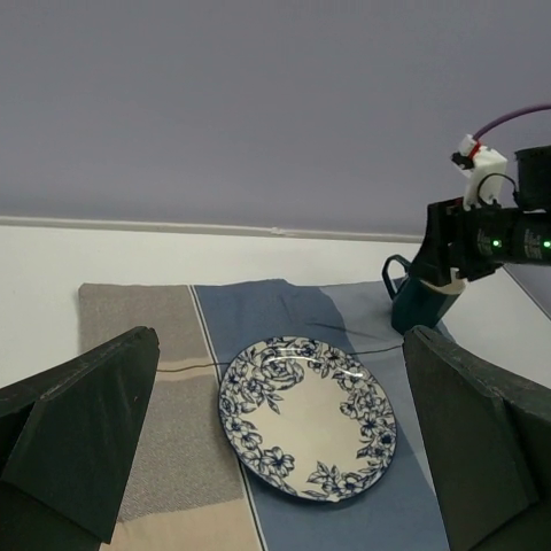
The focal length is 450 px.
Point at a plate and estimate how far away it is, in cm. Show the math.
Position in the image: (309, 421)
Endpoints: (230, 366), (385, 470)
Span in the image = √((385 − 230)² + (470 − 366)²) = 187 px
True span ≈ 21.1 cm
Depth = focal length × true span ÷ span in the image = 450 × 21.1 ÷ 187 = 50.8 cm
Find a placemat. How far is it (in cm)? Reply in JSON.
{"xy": [192, 498], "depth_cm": 42.3}
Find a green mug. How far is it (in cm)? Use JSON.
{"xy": [421, 303], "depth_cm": 64.6}
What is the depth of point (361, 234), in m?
0.884
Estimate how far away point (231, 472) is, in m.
0.453
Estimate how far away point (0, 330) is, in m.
0.496
